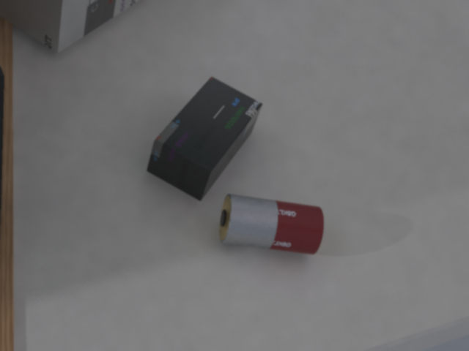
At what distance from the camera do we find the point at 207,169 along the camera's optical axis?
0.374 m

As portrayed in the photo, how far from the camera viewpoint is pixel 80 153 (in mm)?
394

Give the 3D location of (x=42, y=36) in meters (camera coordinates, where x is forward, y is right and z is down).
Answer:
(0.435, -0.116, -0.084)

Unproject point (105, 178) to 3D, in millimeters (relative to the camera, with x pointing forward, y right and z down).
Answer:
(387, -70, 1)

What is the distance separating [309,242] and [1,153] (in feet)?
0.541

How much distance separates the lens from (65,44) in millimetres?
438

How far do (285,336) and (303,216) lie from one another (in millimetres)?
61

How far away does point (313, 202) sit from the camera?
0.414m

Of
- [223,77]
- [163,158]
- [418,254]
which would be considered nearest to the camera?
[163,158]

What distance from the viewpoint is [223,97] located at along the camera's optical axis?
41.3 centimetres

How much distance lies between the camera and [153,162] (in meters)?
0.389

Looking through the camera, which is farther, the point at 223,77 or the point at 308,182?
the point at 223,77

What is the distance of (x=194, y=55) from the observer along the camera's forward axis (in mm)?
473

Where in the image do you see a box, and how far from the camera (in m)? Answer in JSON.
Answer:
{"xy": [204, 138], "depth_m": 0.387}

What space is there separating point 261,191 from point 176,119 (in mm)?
64

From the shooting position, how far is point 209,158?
379 millimetres

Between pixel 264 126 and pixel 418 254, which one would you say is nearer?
pixel 418 254

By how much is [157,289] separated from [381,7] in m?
0.328
